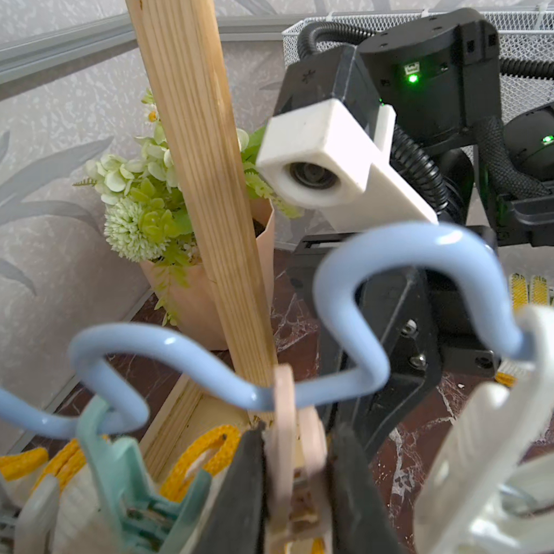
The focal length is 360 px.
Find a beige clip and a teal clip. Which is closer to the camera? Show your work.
Beige clip: at (298, 485), depth ≈ 8.1 cm
Teal clip: at (151, 523), depth ≈ 10.2 cm
Comparison: 8.1 < 10.2
Closer to the camera: beige clip
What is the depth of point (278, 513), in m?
0.077
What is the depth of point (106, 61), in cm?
54.7
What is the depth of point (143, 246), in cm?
35.4
